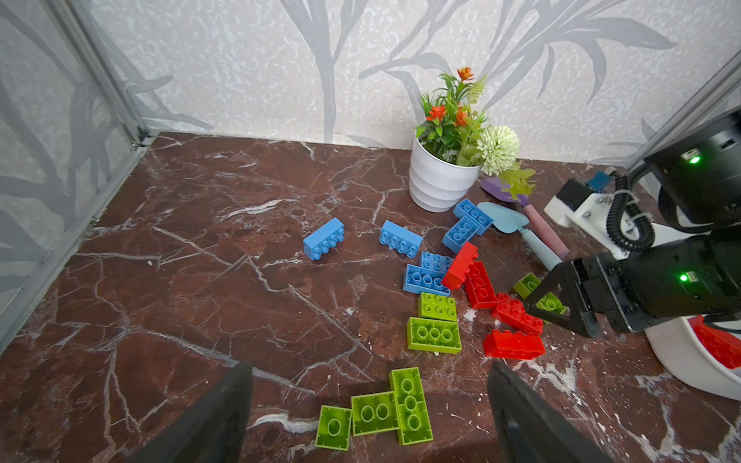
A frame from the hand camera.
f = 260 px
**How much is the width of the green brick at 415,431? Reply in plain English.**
Something like 1.3 in.

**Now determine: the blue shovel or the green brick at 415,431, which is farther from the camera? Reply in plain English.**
I think the blue shovel.

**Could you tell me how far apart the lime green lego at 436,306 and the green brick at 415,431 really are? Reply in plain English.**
Approximately 5.4 in.

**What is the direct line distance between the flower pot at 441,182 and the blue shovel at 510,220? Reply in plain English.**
About 6.1 in, straight-line.

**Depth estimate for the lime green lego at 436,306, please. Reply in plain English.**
About 14.0 in.

